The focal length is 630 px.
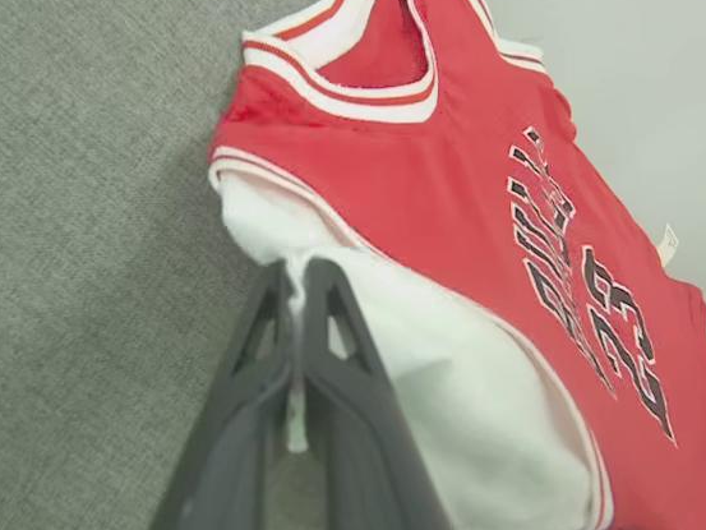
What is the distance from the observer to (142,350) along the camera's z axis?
155mm

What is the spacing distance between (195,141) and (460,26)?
0.730 ft

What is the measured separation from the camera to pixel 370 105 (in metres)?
0.25

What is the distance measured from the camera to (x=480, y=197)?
11.04 inches

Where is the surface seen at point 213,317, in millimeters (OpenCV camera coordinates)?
(-39, 15, 172)

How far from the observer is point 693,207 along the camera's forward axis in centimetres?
78.3

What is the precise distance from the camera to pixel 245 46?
0.21m

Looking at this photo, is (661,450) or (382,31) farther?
(661,450)

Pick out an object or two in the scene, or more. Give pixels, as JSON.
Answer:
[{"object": "white sleeve", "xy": [480, 402]}]

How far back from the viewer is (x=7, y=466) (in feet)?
0.41

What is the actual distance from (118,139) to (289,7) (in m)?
0.11

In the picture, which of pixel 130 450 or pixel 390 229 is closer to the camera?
pixel 130 450

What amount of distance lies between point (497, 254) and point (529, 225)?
0.05 meters

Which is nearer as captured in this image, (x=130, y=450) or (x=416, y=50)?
(x=130, y=450)

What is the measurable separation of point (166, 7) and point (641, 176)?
69.5 centimetres

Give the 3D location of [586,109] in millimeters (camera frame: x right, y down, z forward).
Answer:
(258, -174, 717)

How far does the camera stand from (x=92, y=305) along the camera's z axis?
14.8cm

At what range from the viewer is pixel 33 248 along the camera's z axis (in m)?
0.14
